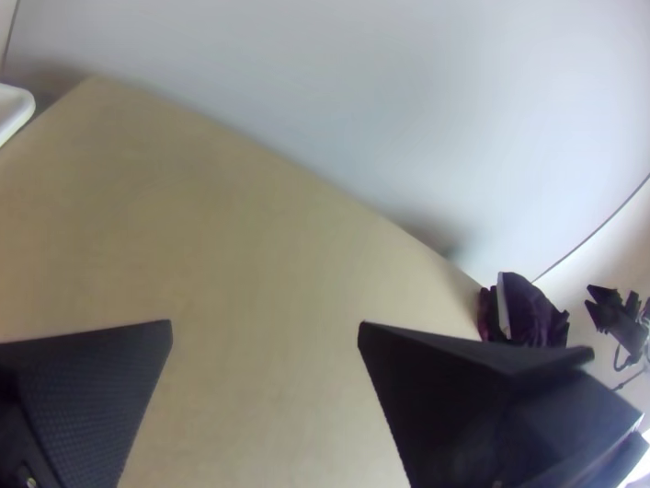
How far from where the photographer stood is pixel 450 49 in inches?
20.51

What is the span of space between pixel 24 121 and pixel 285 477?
525 mm

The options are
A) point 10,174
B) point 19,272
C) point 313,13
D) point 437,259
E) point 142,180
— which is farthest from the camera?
point 437,259

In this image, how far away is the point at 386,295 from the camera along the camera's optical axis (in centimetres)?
52.4

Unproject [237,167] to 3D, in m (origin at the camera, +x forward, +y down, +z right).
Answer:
(0.474, -0.122, -0.134)

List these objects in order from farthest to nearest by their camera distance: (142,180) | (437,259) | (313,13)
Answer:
(437,259)
(313,13)
(142,180)

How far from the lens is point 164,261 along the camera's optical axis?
0.980 feet

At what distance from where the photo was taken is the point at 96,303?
226 mm

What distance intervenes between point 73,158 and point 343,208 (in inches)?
18.14

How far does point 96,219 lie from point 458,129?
716mm

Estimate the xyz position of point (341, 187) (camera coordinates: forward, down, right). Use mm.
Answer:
(770, -138, 43)

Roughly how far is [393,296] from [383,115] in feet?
1.221

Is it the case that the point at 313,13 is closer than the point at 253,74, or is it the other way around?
the point at 313,13

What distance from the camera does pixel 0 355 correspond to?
3.1 centimetres

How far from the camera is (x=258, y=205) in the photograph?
0.450 meters

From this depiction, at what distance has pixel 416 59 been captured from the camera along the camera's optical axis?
0.542 m

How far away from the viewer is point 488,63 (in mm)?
536

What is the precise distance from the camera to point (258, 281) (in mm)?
368

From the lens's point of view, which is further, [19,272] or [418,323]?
[418,323]

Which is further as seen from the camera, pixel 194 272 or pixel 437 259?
pixel 437 259

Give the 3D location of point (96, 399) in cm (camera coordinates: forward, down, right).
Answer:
(5.1, 3.5, -4.9)

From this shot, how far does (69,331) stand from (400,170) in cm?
72.0

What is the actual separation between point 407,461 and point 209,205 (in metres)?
0.375
